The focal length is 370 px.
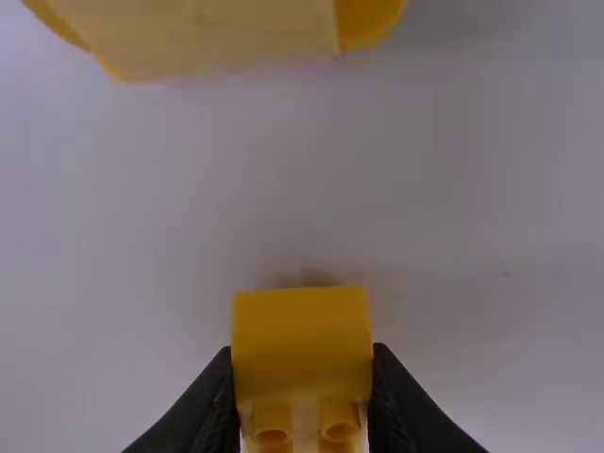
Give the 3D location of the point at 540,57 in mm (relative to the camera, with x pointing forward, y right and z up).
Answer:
(70, 46, 33)

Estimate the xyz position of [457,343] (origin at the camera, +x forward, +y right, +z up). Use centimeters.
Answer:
(10.6, 4.4, -3.2)

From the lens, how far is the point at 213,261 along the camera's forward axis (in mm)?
104

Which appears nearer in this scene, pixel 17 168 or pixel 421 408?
pixel 421 408

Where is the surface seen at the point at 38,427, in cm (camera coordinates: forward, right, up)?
(15.9, -11.5, -8.5)

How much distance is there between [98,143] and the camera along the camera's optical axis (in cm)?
9.2

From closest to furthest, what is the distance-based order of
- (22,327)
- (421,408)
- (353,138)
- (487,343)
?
(421,408), (353,138), (487,343), (22,327)

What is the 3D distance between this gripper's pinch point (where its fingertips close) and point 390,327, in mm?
28

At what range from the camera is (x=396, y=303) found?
0.10 m

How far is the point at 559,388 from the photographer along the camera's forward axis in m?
0.11

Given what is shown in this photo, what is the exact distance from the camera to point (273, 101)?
0.267 feet

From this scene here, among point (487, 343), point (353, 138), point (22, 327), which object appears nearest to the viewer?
point (353, 138)

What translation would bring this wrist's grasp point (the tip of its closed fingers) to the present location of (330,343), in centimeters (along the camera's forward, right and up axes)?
(-1.6, 0.5, 1.1)

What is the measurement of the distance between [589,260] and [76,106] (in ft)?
0.42

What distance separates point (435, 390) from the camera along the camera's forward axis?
115 millimetres

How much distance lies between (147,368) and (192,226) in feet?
0.21

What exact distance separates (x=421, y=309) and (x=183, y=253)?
0.07 m

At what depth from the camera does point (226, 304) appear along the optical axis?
0.11m

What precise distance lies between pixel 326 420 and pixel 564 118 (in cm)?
8.0

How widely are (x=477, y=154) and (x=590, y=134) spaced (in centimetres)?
2.2

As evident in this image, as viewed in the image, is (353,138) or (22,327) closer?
(353,138)

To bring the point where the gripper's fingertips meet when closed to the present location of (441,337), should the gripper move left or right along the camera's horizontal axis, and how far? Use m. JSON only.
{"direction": "right", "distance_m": 0.039}

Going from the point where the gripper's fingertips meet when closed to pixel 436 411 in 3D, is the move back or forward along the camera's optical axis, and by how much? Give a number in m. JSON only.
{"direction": "back", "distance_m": 0.034}

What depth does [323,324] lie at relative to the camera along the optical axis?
3.16 inches

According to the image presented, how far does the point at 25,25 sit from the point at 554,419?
0.582ft

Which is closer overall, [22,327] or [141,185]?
[141,185]

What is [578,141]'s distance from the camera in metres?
0.08
